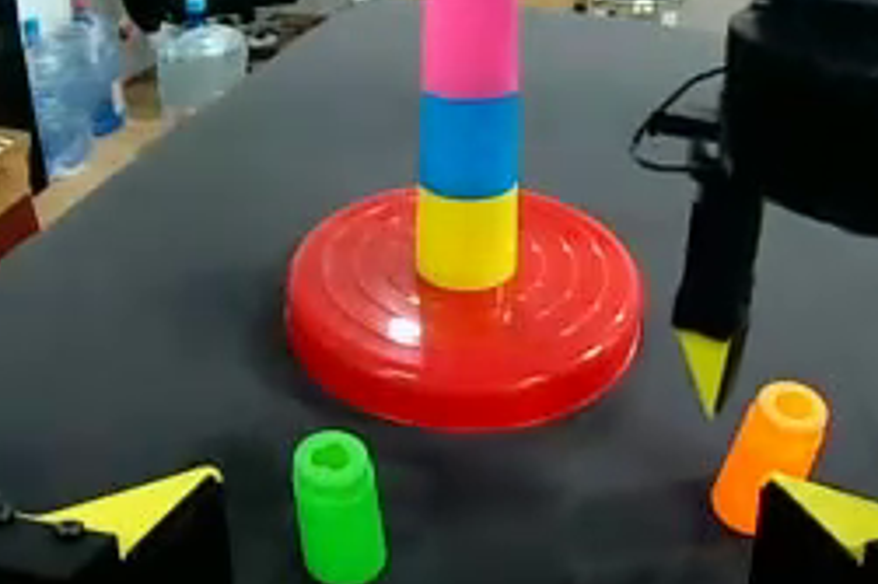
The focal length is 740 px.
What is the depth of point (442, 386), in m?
0.284
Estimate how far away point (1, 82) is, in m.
1.530
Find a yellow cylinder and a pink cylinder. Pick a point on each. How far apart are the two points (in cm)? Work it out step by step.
Yellow cylinder: pixel (470, 239), depth ~ 32.1 cm
Pink cylinder: pixel (470, 19), depth ~ 28.3 cm
Offset across the image ~ 8.8 cm
Depth offset = 32.1 - 28.3 = 3.8 cm
Total distance = sqrt(offset across the image**2 + depth offset**2) = sqrt(8.8**2 + 3.8**2) = 9.6 cm
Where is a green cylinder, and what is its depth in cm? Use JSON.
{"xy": [337, 491], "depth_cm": 20.1}
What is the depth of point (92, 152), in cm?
199.7
